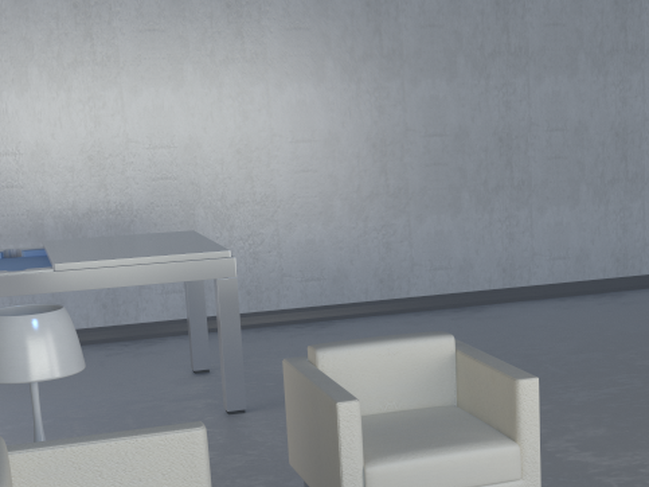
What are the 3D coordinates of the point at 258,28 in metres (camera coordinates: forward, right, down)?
(8.53, -0.44, -1.47)

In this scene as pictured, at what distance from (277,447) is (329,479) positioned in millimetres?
1482

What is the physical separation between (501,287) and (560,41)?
1929 mm

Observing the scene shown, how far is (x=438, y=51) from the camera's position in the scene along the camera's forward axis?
888 cm

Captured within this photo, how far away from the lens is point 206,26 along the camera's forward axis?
8.43m

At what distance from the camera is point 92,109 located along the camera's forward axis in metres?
8.29

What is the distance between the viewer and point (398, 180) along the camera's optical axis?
8893 mm

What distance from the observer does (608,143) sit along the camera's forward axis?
30.6ft

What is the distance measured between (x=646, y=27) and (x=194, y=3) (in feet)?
11.5

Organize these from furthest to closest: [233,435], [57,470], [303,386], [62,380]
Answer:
[62,380] > [233,435] > [303,386] > [57,470]

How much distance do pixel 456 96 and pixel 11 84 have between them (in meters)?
3.10

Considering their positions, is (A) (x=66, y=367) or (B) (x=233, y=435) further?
(B) (x=233, y=435)

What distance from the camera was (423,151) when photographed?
29.3 ft

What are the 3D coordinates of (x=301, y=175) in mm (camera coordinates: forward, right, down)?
(8704, -155, -481)

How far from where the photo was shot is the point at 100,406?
21.7 feet

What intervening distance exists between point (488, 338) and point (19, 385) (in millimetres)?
2953

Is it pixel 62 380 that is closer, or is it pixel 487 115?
pixel 62 380

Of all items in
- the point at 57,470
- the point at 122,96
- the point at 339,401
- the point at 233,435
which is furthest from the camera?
the point at 122,96

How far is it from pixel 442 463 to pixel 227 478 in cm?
140

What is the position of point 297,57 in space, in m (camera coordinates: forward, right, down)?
(8.61, -0.18, -1.30)

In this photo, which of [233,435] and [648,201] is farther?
[648,201]

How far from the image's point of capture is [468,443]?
4.14 meters

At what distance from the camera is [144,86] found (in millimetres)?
8367
